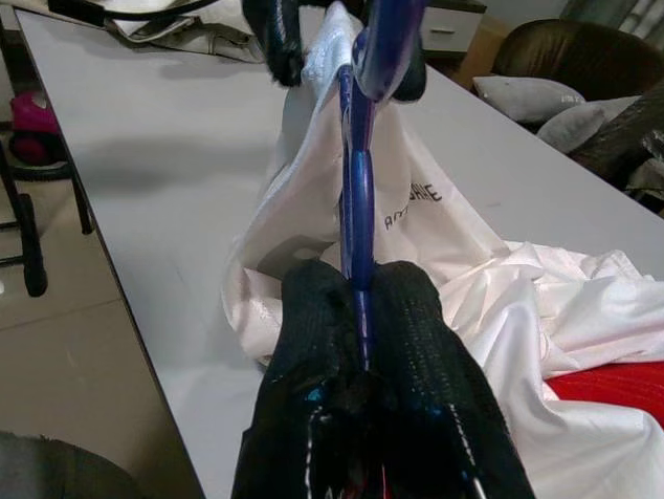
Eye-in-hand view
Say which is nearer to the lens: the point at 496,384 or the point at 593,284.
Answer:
The point at 496,384
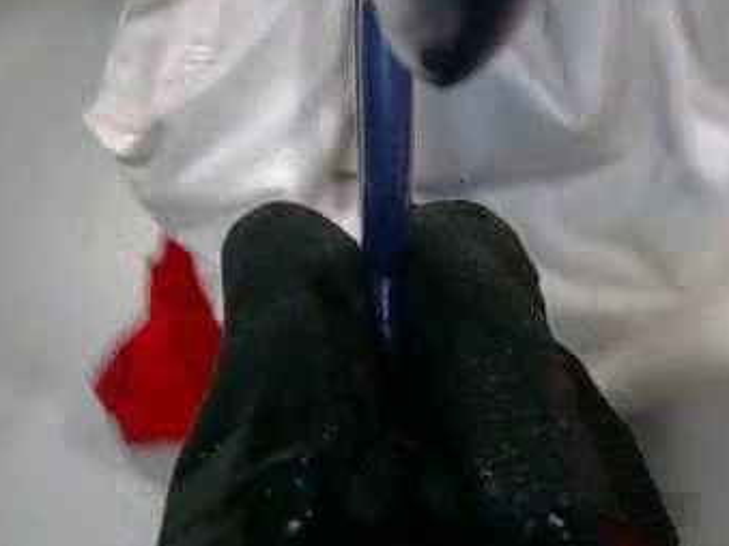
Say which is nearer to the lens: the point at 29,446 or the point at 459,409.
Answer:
The point at 459,409
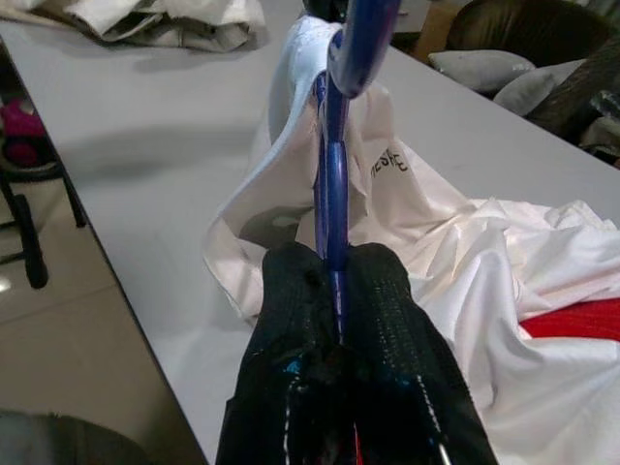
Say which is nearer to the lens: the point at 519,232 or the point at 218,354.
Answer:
The point at 218,354
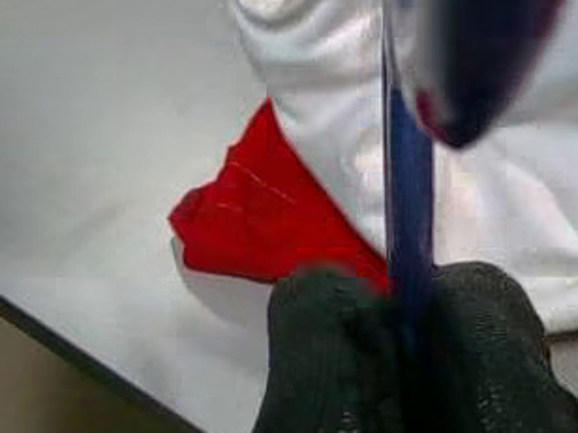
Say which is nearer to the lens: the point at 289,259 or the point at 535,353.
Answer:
The point at 535,353
